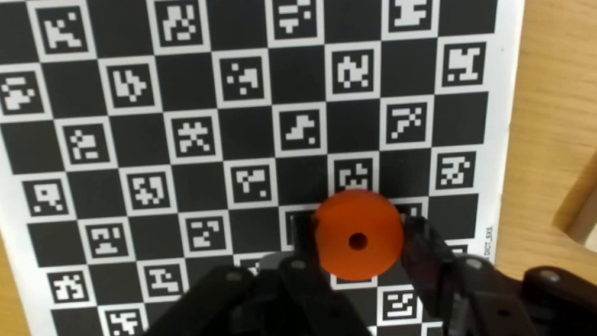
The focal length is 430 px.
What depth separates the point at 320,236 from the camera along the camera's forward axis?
167mm

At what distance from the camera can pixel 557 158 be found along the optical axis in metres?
0.180

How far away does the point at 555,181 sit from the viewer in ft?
0.599

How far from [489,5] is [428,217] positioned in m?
0.080

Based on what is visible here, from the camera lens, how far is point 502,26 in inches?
6.22

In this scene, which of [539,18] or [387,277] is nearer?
[539,18]

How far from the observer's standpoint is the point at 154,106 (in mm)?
158

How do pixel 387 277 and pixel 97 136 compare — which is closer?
pixel 97 136

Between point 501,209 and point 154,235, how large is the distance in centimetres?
14.5

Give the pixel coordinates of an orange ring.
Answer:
[357,213]

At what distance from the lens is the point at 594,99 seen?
17.3 centimetres

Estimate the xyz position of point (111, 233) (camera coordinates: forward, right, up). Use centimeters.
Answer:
(17.1, -7.5, -2.7)

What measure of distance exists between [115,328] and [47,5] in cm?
13.0

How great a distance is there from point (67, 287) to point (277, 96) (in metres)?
0.118

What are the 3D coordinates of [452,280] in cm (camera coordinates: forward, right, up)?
(12.2, 4.3, -3.1)

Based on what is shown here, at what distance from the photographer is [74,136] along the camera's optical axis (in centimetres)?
15.9

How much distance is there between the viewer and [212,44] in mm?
153
